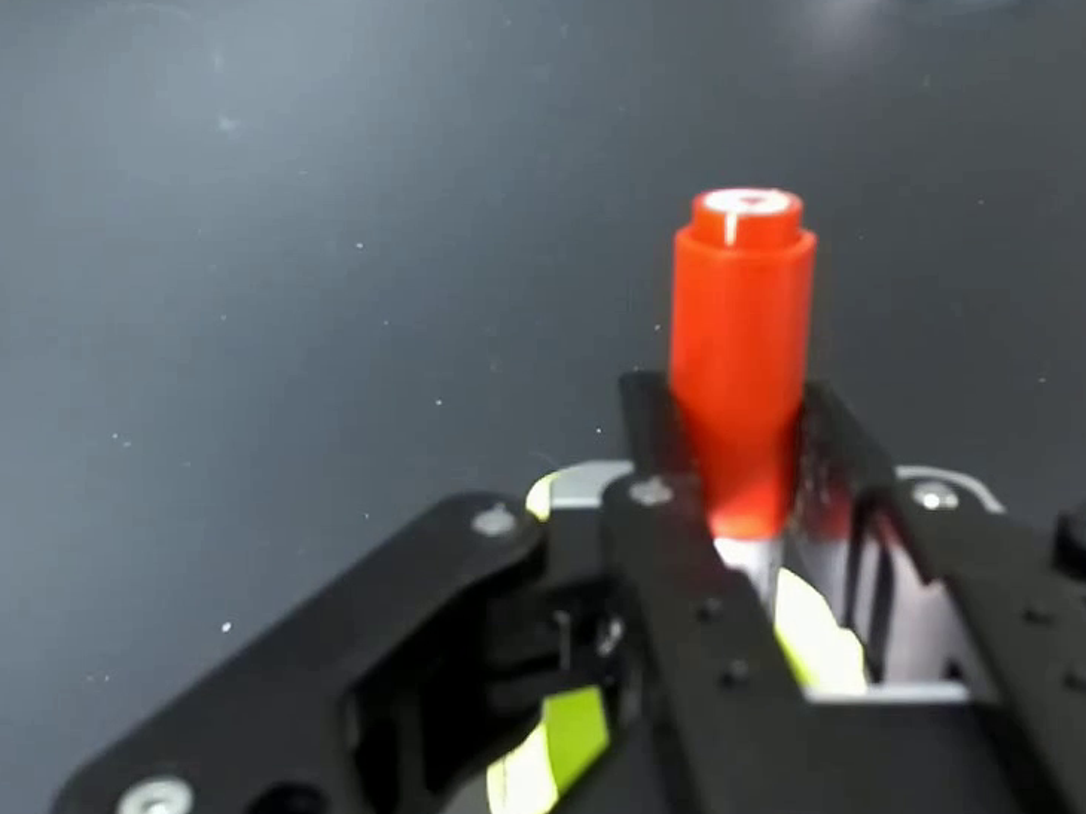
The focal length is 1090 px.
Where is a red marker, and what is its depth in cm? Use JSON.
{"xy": [743, 247], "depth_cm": 15.2}
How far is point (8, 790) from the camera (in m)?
0.304
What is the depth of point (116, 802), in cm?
8.2
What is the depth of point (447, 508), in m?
0.124
